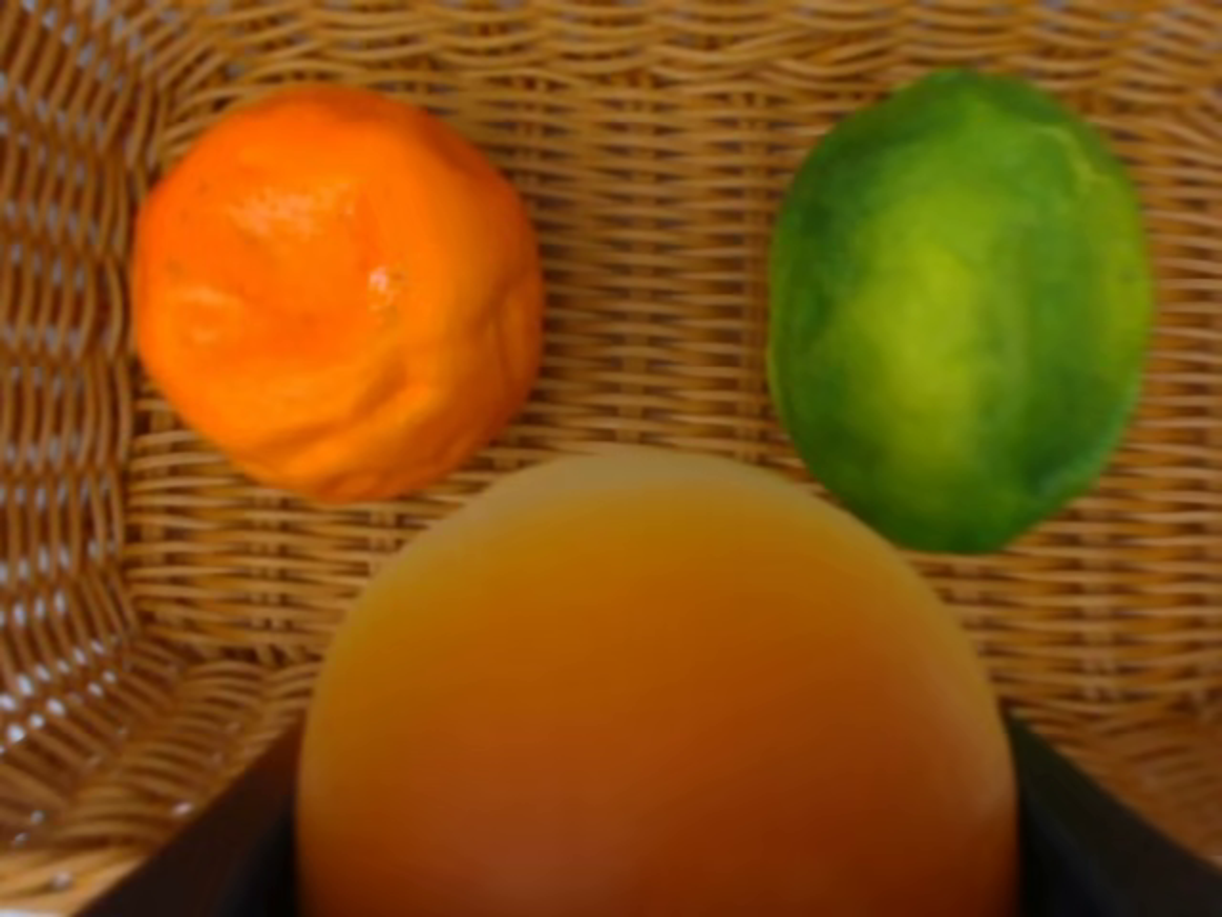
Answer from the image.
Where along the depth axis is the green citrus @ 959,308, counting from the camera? Roughly 18.6 centimeters
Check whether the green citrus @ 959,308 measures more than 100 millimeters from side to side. No
